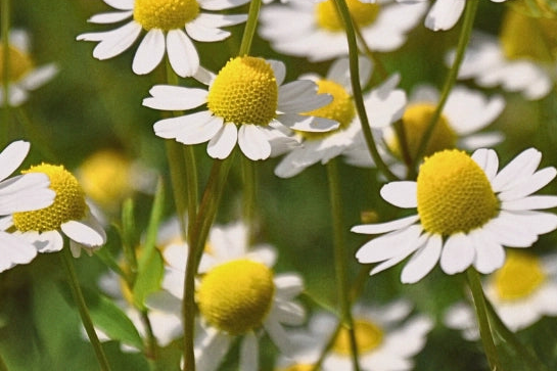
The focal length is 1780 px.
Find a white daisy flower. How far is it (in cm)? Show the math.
Location: (462, 214)
Edges: (356, 254), (556, 171)
Span in pixels = sqrt((556 - 356)^2 + (254 - 171)^2) = 217 px
Actual span ≈ 2.2 cm
Depth = focal length * actual span / span in pixels = 1780 * 2.2 / 217 = 18.0 cm
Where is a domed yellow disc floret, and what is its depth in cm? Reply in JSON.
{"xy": [454, 193], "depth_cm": 17.7}
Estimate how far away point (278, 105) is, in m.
0.190
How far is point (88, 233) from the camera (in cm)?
18.0
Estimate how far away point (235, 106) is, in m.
0.184
